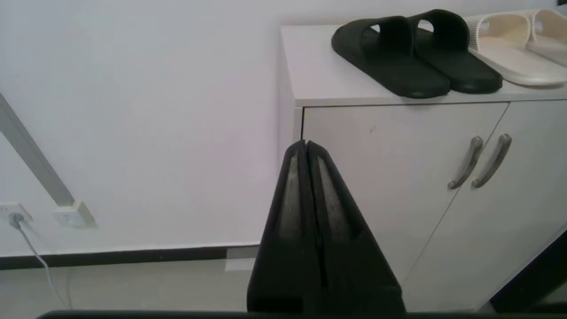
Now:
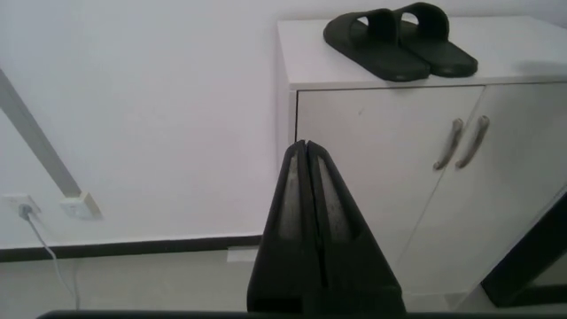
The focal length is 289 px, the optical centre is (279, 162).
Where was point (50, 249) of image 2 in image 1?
[42, 257]
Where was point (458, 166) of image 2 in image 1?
[474, 185]
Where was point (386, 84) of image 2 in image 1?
[401, 100]
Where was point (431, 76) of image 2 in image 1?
[450, 92]
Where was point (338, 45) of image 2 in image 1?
[348, 55]
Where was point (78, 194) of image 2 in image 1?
[71, 203]
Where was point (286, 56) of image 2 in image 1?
[291, 66]
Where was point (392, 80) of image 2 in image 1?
[408, 96]
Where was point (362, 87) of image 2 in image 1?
[375, 103]
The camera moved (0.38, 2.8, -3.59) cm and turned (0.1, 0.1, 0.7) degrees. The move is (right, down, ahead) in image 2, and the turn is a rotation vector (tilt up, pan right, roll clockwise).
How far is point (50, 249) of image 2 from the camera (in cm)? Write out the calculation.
Match in image 1: (42, 257)
Lens distortion: small
Corrected for the turn = (42, 257) rotated by (-0.1, -0.1, -0.7) degrees = (42, 261)
Parallax in y = 261 - 249 = 12 px
Pixels from centre = 261 - 162 = 99 px
Depth = (focal length · move down - pixels from centre · move ahead) / parallax = (289 · 2.8 - 99 · (-3.59)) / 12 = (809.2 - (-355.41)) / 12 = 1164.61 / 12 = 97.1 cm
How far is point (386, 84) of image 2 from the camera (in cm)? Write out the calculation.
Match in image 1: (401, 100)
Lens distortion: small
Corrected for the turn = (401, 100) rotated by (-0.1, -0.1, -0.7) degrees = (400, 99)
Parallax in y = 99 - 84 = 15 px
Pixels from centre = 99 - 162 = -63 px
Depth = (focal length · move down - pixels from centre · move ahead) / parallax = (289 · 2.8 - (-63) · (-3.59)) / 15 = (809.2 - 226.17) / 15 = 583.03 / 15 = 38.9 cm
